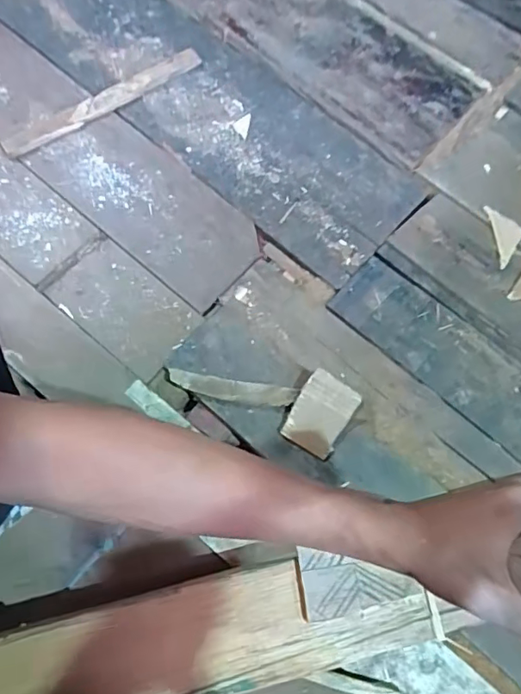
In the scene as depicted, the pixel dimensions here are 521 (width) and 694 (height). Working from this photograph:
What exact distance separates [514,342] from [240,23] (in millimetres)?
575

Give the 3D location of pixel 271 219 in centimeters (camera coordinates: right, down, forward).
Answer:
(1.3, -16.4, 68.4)

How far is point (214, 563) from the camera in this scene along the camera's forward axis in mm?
540

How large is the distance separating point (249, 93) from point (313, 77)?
0.09 metres

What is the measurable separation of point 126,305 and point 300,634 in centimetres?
40.1

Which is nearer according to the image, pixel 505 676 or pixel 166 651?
pixel 166 651

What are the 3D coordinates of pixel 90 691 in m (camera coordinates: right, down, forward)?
(-0.147, 0.299, 0.431)

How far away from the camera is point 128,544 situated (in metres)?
0.54

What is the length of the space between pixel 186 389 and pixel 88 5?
1.909ft

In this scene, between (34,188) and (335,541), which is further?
(34,188)

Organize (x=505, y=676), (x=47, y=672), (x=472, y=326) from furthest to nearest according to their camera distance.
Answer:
(x=472, y=326), (x=505, y=676), (x=47, y=672)

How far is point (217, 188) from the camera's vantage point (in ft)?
2.25

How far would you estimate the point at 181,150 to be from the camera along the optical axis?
69.1cm

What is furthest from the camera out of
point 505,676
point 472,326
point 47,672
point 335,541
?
point 472,326

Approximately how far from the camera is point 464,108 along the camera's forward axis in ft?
2.46

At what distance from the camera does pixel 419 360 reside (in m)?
0.64

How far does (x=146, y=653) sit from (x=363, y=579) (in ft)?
0.68

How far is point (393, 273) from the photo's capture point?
667mm

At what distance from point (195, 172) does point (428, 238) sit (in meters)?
0.31

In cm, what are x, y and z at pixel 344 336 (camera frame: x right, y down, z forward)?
(9.9, -1.2, 63.4)

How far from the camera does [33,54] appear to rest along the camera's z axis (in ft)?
2.38

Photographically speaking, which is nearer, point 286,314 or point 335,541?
point 335,541

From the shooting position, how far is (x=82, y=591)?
1.728 ft
